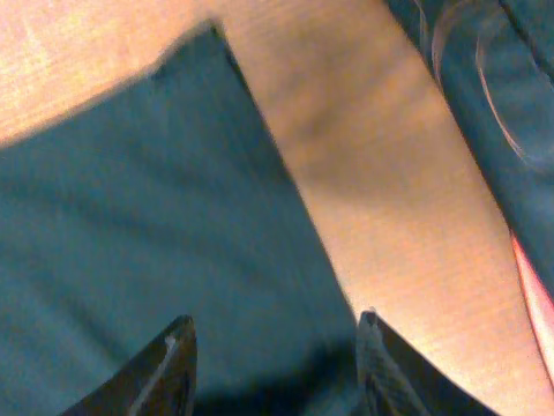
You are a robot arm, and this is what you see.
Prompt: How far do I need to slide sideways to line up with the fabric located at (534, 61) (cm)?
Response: right: 12

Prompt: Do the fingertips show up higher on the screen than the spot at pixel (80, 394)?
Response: yes

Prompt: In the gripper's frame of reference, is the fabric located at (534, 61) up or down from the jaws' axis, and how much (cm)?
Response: up: 6

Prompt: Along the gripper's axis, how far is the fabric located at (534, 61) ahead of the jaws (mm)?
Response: 119

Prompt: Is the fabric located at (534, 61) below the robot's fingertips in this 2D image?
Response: no

